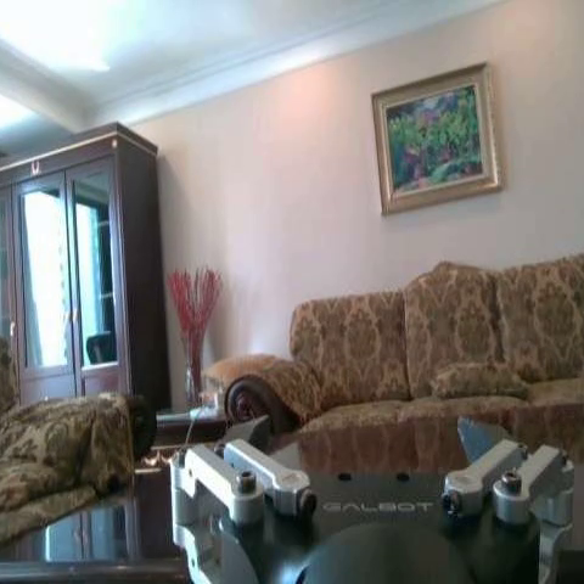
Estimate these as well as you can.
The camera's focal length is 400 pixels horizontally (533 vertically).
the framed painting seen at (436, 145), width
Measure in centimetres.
About 78.1 cm across.
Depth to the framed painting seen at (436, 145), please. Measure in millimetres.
Roughly 2689 mm.
